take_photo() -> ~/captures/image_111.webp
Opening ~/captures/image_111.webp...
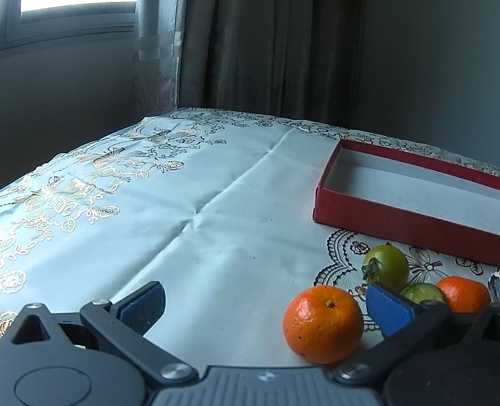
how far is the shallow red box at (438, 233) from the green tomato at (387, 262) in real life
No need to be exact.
8 cm

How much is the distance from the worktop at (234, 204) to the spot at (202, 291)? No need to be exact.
12 cm

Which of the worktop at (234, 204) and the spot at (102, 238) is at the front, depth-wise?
The spot at (102, 238)

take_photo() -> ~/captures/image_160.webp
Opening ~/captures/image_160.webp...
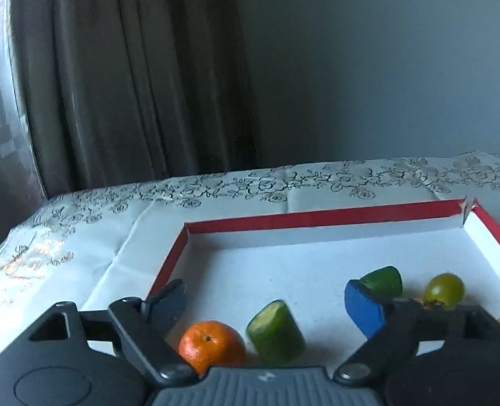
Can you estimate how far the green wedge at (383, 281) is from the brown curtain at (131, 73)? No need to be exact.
75 cm

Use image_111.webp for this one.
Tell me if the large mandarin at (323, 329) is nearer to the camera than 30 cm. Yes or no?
Yes

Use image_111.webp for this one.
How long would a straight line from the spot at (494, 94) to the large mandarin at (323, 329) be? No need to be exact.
120 cm

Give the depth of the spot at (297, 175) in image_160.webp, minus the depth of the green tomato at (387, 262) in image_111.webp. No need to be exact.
28 cm

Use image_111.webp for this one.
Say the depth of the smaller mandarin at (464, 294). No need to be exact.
15 cm

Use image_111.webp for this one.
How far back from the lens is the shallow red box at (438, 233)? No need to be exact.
23 cm

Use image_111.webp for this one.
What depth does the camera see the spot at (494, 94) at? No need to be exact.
81 cm

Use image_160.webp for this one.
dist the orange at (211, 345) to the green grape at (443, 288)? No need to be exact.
17 cm

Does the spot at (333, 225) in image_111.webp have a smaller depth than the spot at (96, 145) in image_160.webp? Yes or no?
Yes

